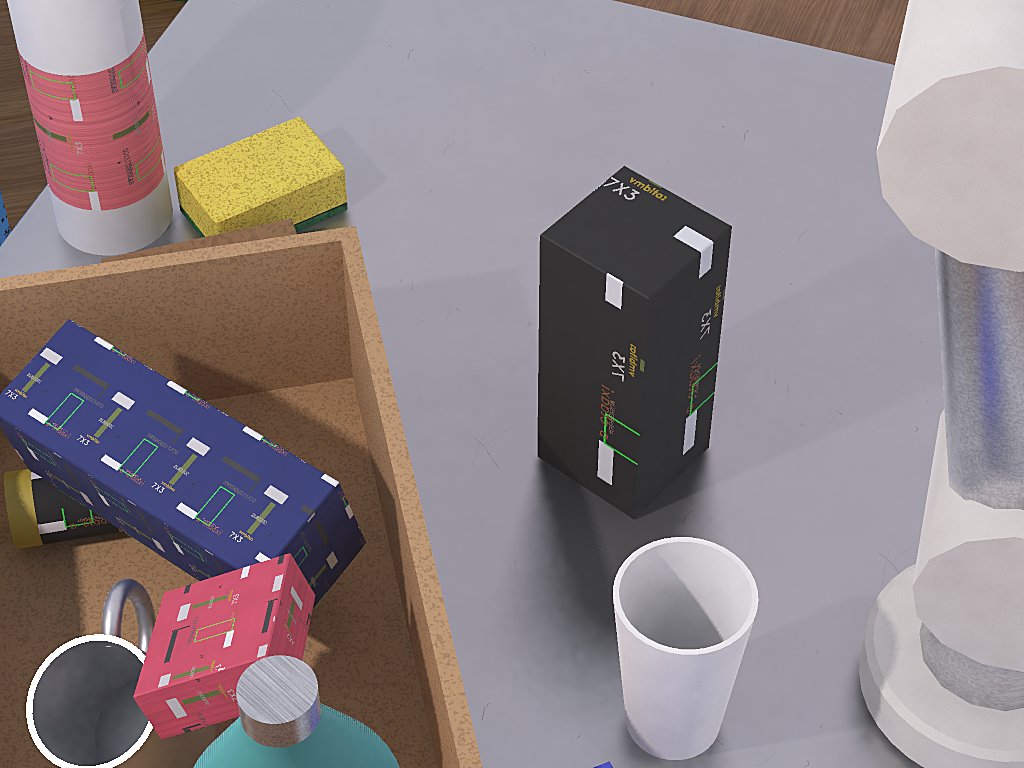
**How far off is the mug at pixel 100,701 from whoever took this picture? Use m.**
approx. 1.107 m

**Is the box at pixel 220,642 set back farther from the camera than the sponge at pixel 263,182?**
no

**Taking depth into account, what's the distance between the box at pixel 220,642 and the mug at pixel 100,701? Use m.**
approx. 0.141 m

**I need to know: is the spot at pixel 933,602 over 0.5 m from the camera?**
yes

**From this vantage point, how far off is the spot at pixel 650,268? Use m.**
approx. 1.102 m

